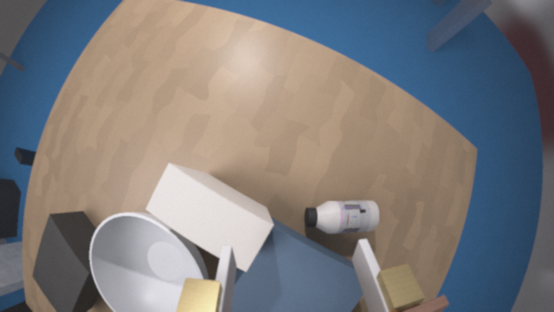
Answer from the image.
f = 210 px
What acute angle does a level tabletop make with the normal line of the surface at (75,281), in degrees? 90
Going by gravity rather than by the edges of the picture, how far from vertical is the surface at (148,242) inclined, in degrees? 57
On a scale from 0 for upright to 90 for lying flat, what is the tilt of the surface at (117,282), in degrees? 22
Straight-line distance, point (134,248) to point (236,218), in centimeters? 25.2
